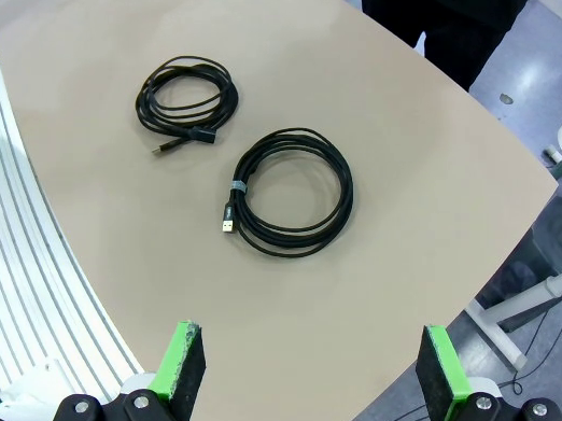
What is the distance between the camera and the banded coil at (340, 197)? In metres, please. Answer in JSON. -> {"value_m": 0.446}
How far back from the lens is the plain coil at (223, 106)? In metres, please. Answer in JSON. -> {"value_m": 0.514}
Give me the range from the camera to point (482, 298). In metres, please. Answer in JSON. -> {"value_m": 1.266}
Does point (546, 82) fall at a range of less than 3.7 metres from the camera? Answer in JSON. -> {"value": true}
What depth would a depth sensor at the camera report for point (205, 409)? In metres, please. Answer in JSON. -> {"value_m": 0.357}
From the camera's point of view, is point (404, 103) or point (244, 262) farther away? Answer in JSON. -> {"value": "point (404, 103)"}
